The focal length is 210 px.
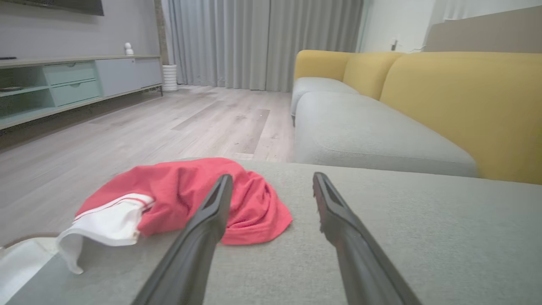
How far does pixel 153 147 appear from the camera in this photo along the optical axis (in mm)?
1359

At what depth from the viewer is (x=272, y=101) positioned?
9.590 feet

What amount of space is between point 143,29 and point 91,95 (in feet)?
5.186

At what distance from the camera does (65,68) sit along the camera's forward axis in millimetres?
1499

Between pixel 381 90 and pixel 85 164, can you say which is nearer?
pixel 85 164

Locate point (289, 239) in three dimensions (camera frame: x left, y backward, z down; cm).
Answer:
(-2.4, -26.1, 11.2)

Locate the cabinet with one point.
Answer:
(71,80)

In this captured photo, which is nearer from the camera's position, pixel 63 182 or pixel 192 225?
pixel 192 225

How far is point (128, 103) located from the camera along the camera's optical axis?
2327mm

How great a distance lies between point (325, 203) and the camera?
8.6 centimetres

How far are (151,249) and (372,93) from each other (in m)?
1.813

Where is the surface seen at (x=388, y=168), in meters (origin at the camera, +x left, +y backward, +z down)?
(-0.366, -0.641, 0.051)

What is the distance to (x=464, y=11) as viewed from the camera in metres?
1.418

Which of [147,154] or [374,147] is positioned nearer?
[374,147]

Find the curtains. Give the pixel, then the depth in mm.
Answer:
(263, 41), 3458 mm

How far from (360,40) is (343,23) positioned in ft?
1.380

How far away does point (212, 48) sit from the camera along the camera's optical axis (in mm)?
3550

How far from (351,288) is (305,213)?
25.2cm

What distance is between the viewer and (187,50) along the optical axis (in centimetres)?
359.0
